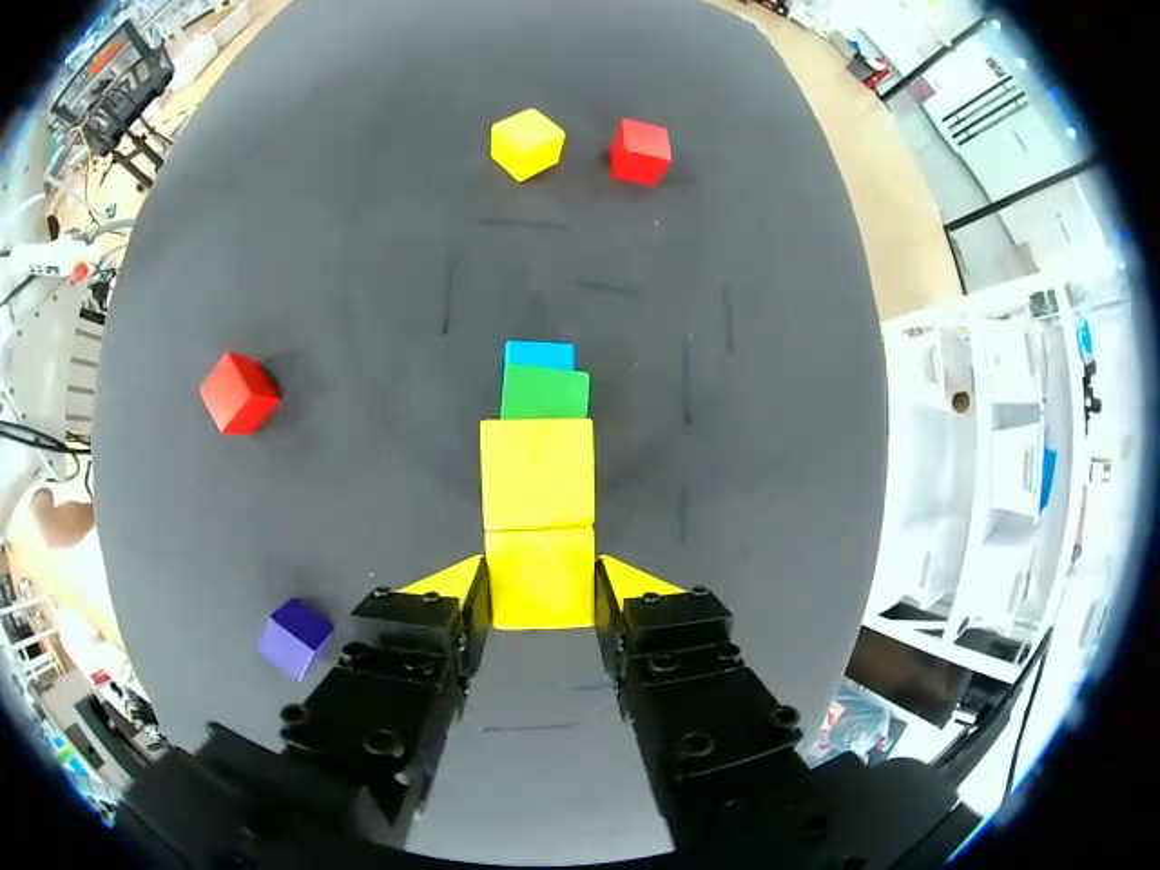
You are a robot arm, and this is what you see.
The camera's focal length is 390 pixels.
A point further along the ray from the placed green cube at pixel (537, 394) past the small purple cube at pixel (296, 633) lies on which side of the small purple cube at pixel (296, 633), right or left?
left
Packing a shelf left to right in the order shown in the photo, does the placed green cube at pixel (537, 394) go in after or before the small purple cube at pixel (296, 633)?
after
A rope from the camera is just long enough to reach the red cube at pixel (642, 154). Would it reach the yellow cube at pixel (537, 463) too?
yes
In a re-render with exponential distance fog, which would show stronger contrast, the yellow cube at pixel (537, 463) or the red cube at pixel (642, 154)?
the yellow cube
